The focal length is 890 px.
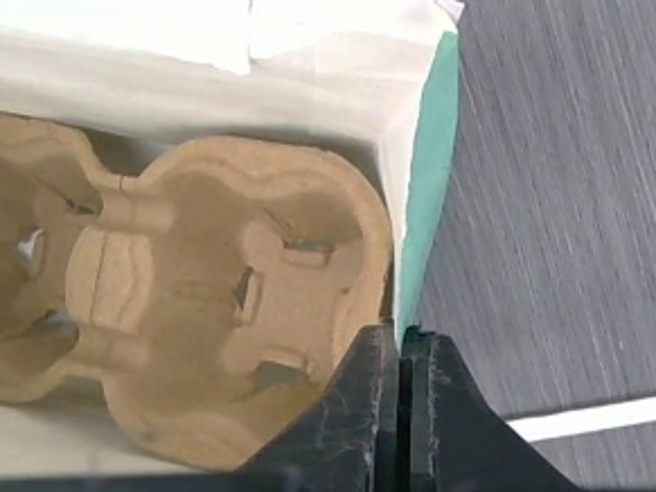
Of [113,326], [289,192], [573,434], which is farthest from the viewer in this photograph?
[573,434]

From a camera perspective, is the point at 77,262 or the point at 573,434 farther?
the point at 573,434

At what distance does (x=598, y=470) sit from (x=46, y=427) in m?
0.24

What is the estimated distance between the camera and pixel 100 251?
324 millimetres

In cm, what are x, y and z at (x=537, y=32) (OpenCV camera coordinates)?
(9.3, -9.5, 38.5)

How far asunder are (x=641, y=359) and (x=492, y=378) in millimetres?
71

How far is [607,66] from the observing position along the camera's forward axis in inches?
15.20

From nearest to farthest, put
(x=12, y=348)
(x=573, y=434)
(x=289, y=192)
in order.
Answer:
(x=289, y=192) → (x=12, y=348) → (x=573, y=434)

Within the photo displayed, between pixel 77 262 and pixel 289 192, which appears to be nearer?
pixel 289 192

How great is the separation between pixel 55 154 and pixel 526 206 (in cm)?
19.8

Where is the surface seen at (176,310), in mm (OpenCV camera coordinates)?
(-51, 22, 312)

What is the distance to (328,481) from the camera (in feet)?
0.27

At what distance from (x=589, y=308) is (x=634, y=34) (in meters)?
0.12

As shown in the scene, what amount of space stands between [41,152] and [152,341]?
79 mm

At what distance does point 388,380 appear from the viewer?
0.383ft

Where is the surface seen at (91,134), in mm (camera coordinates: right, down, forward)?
(-84, -40, 329)

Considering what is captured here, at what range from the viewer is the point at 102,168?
1.035 feet

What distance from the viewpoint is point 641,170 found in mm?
391

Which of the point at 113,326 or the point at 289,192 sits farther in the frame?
the point at 113,326

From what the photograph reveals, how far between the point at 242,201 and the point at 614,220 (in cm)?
18.6

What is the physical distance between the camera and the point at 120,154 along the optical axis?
0.34 meters

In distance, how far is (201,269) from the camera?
31.4 cm

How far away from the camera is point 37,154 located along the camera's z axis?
32.5 centimetres
